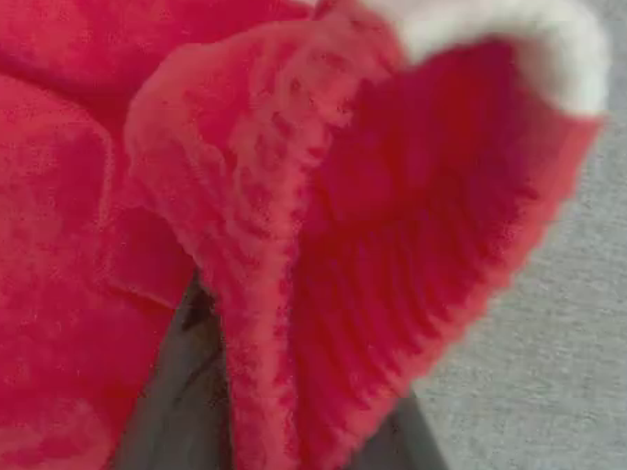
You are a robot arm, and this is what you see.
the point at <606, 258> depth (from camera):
17 centimeters
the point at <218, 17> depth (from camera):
13 centimeters
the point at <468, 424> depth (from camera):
17 centimeters
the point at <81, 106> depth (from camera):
13 centimeters
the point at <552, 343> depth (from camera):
17 centimeters
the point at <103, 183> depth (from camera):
13 centimeters
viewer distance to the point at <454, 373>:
17 centimeters
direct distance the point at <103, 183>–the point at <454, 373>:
9 centimeters
